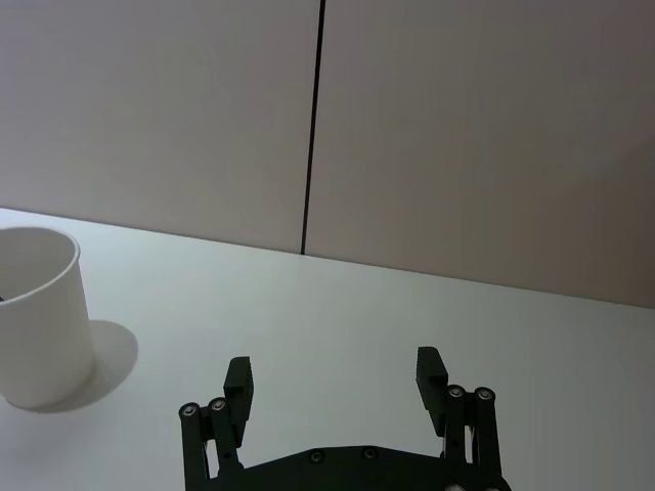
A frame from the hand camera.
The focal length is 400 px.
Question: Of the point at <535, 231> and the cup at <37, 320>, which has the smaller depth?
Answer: the cup at <37, 320>

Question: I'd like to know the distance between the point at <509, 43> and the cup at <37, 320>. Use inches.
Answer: about 17 inches

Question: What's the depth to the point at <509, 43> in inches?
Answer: about 14 inches

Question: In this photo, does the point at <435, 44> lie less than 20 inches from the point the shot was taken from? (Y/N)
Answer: Y

